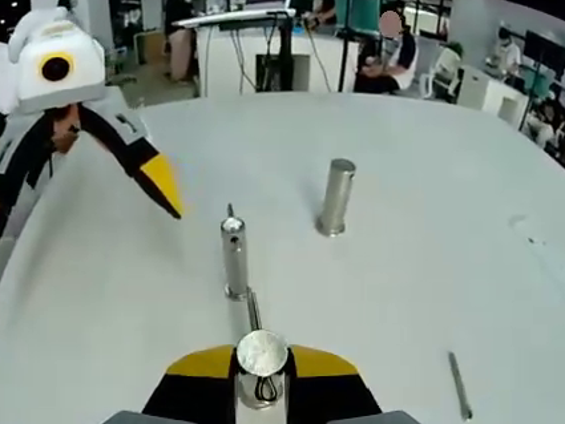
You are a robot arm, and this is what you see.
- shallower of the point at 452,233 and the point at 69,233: the point at 69,233
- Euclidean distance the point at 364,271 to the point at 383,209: 8.8 cm
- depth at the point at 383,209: 27.5 cm
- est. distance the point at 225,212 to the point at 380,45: 243.8 cm
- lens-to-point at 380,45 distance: 201.3 cm
